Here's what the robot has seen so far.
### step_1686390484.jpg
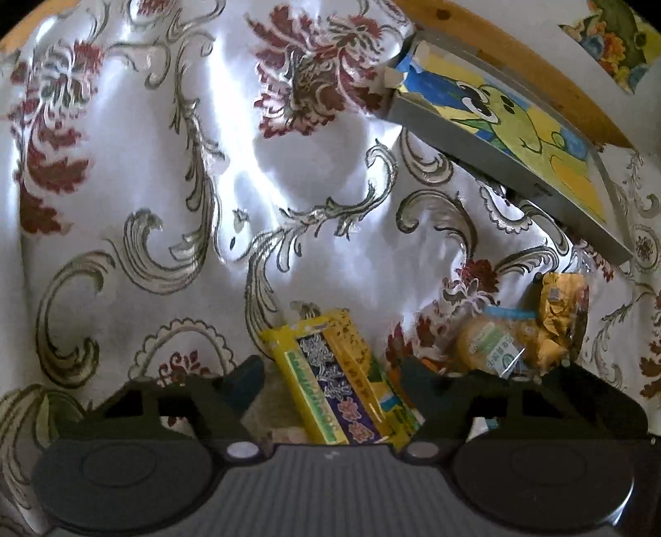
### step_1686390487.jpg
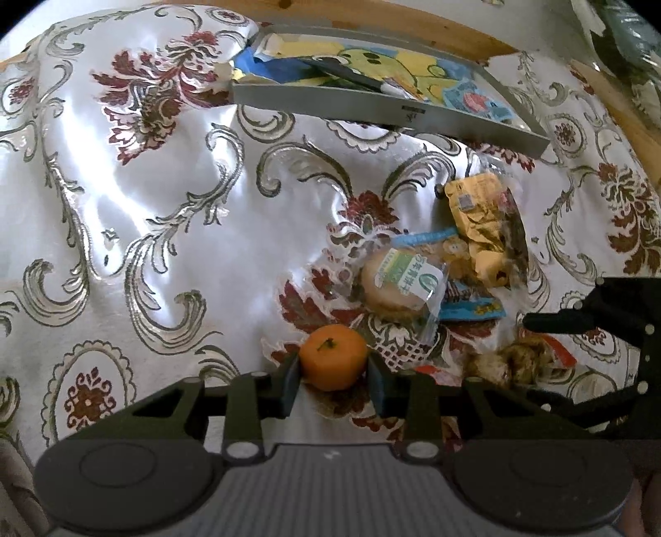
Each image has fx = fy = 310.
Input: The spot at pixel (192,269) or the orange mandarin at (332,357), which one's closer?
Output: the orange mandarin at (332,357)
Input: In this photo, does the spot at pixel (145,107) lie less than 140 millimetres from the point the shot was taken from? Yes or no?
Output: no
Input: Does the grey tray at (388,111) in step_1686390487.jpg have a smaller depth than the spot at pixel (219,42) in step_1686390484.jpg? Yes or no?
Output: no
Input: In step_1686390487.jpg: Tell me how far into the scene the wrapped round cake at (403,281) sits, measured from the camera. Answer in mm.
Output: 189 millimetres
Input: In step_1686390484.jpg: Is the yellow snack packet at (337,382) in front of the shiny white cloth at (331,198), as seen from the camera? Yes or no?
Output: yes
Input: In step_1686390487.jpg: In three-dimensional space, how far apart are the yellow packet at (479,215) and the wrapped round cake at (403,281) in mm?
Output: 113 millimetres
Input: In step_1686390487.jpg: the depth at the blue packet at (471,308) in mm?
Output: 208 millimetres
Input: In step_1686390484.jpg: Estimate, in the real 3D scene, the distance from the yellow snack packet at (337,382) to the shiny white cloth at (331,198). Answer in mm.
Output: 129 millimetres
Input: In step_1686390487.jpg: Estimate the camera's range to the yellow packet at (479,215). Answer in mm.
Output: 239 millimetres
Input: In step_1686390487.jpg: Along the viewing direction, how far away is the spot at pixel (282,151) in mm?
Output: 203 millimetres
